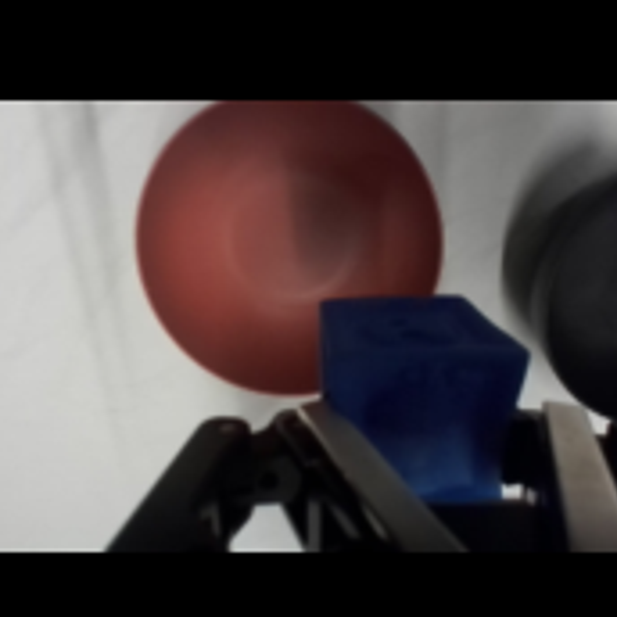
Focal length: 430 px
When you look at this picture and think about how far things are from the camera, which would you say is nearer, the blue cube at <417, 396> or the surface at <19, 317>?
the blue cube at <417, 396>

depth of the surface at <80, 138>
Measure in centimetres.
28.9 centimetres

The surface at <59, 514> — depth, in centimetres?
36.4 centimetres

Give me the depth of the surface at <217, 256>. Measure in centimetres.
29.7 centimetres

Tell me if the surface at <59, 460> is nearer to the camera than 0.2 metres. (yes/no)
no

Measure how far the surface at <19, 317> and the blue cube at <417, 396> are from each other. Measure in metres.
0.314 metres

